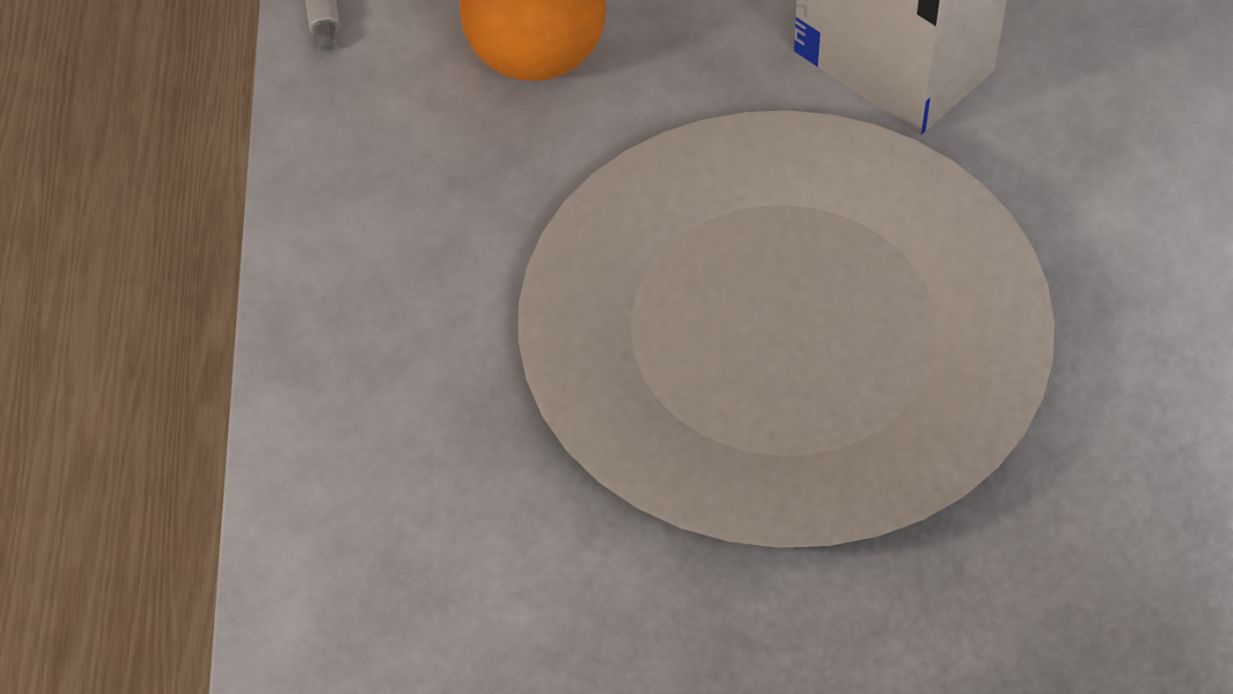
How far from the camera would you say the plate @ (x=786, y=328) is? 102.6cm
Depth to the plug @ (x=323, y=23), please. 114.6cm
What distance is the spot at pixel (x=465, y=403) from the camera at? 101.2cm
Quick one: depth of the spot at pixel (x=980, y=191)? 105.9cm
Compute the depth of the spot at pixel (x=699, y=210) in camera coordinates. 106.9cm
